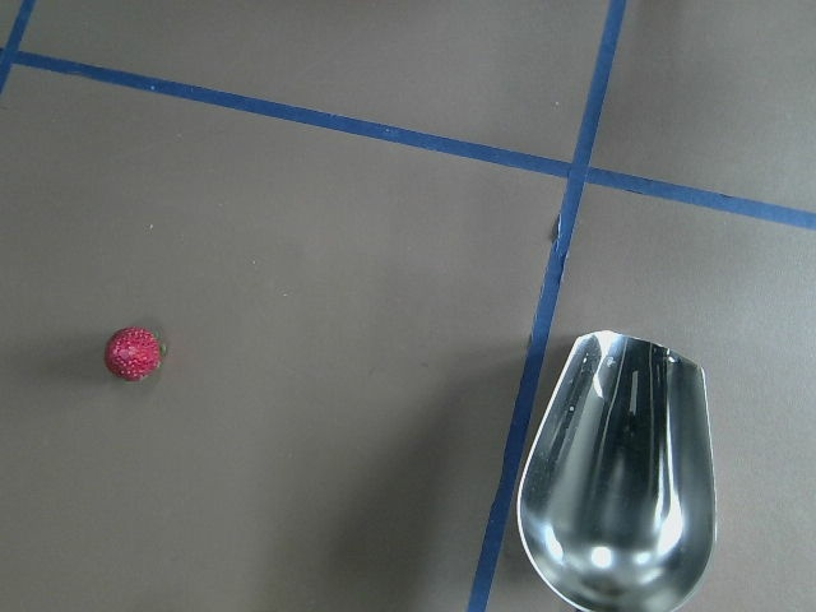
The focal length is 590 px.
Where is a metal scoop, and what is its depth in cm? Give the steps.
Position in the image: (616, 496)
Edges: (523, 471), (712, 471)
Span in the image = 712 - 523 = 189 px
True span ≈ 9.9 cm
Distance = focal length · true span / span in the image = 590 · 9.9 / 189 = 30.9 cm
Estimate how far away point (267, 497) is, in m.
0.351
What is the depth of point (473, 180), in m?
0.368
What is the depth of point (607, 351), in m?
0.338
